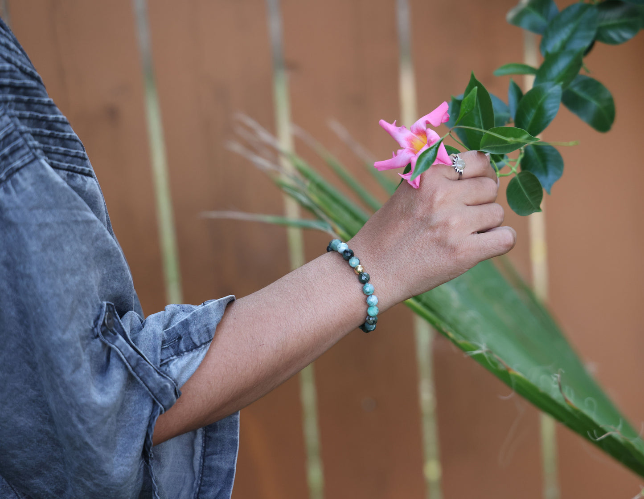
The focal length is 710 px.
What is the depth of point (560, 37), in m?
0.56
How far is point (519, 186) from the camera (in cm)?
49.4
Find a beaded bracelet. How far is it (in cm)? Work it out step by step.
Position in the image: (363, 281)
Endpoints: (338, 239), (375, 328)
Apparent size = sqrt((375 - 338)**2 + (328 - 239)**2) = 96 px
Actual size ~ 6.3 cm
Depth = focal length * actual size / apparent size = 710 * 6.3 / 96 = 46.6 cm
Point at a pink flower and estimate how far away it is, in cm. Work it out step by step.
Position in the image: (415, 143)
Endpoints: (382, 170), (448, 106)
Apparent size = sqrt((448 - 382)**2 + (170 - 106)**2) = 92 px
Actual size ~ 6.0 cm
Depth = focal length * actual size / apparent size = 710 * 6.0 / 92 = 46.3 cm
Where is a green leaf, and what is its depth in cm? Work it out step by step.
Position in the image: (477, 115)
Endpoints: (471, 149), (481, 83)
Apparent size = sqrt((481 - 471)**2 + (149 - 83)**2) = 67 px
Actual size ~ 4.6 cm
Depth = focal length * actual size / apparent size = 710 * 4.6 / 67 = 48.7 cm
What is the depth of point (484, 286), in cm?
71.7
